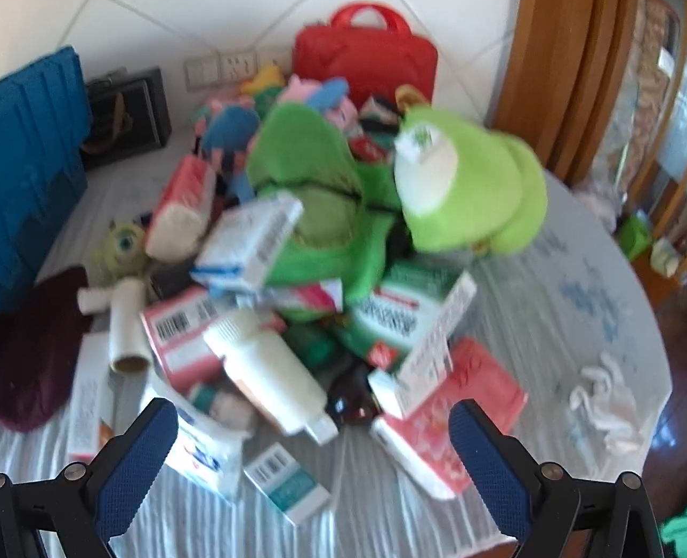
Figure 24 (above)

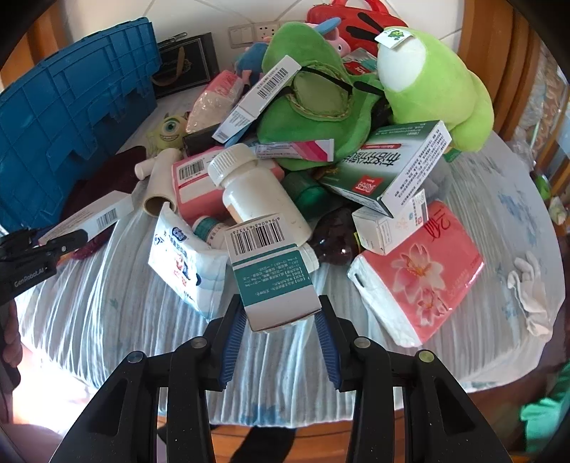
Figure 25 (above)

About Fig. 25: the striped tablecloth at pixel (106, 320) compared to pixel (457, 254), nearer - pixel (457, 254)
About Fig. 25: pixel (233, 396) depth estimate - 153 mm
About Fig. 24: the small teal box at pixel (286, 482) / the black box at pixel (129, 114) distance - 709 mm
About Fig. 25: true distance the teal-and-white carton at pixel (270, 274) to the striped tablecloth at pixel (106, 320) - 231 mm
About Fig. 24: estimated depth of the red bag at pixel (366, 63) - 552 mm
